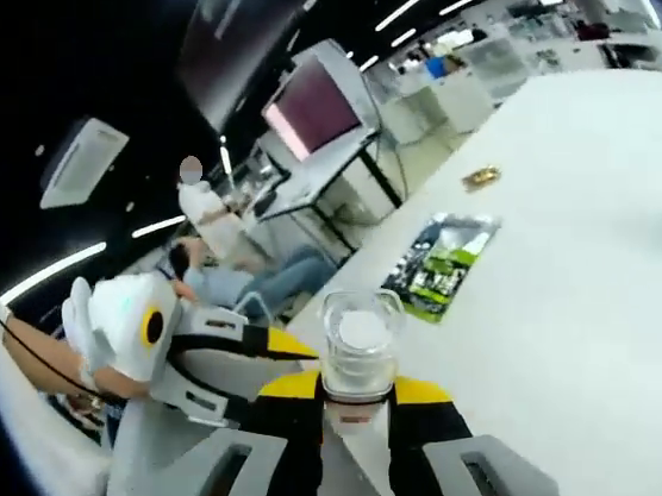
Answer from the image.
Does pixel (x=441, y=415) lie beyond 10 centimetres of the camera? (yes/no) no
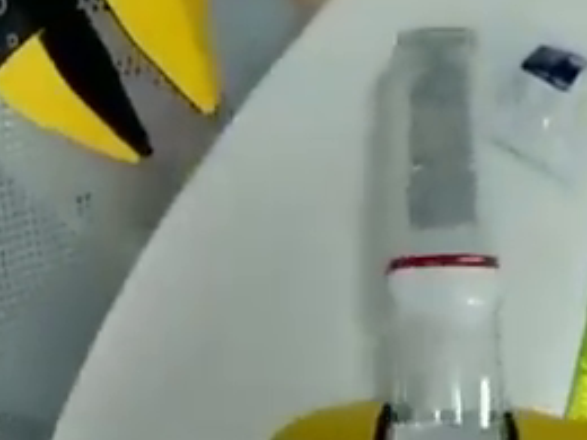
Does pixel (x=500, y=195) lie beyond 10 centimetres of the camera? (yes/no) yes
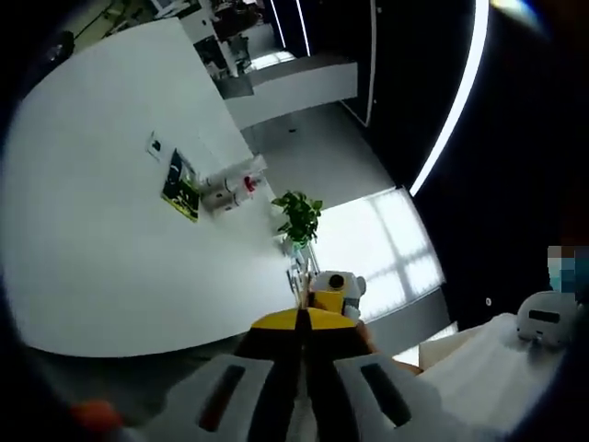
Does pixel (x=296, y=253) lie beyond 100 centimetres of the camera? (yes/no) yes
